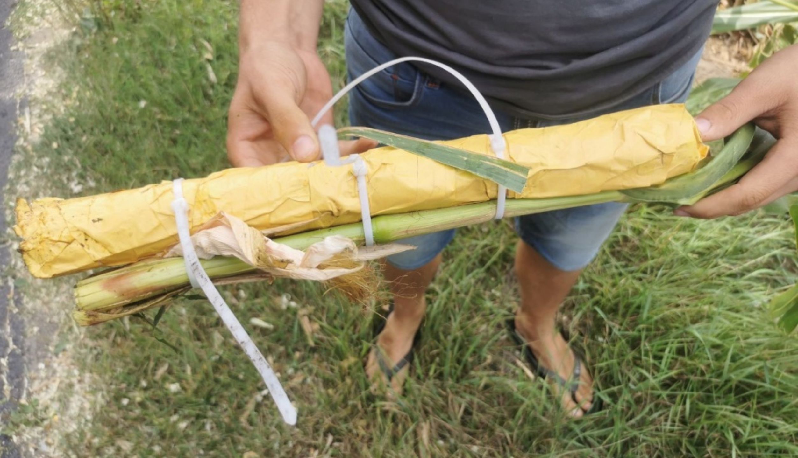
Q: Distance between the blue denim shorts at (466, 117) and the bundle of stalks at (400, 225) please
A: Approximately 17.3 cm
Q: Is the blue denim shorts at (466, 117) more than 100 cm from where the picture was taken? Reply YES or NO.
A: NO
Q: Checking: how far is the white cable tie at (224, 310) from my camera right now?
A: Approximately 61.3 cm
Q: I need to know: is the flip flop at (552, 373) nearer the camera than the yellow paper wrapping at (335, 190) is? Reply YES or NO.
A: NO
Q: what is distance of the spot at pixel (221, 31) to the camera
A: Approximately 150.3 cm
